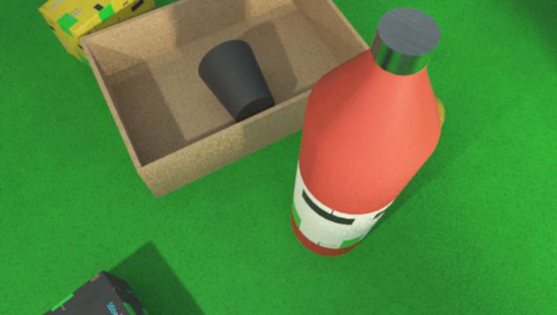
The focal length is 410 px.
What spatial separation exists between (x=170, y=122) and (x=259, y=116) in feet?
0.461

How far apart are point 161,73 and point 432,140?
412 millimetres

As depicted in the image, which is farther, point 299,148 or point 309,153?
point 299,148

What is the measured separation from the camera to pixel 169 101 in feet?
1.777

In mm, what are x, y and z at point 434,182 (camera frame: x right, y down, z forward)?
(190, 30, 502)

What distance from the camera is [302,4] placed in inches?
23.37

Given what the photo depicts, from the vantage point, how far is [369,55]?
0.215m

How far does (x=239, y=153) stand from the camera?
49.7cm

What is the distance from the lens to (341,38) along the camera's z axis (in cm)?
53.4

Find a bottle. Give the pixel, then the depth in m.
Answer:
[366, 134], 0.235 m

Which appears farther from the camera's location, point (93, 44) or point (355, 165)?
point (93, 44)

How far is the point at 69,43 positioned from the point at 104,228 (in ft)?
0.819

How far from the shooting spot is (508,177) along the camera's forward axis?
0.505m

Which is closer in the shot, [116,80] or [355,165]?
[355,165]

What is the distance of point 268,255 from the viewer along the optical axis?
46.1 centimetres

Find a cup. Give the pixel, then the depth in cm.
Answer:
(236, 79), 47.7 cm

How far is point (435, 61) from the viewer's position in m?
0.579

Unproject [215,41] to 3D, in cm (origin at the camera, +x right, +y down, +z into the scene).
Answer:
(-8.9, -16.4, 58.5)

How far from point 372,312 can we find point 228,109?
277mm
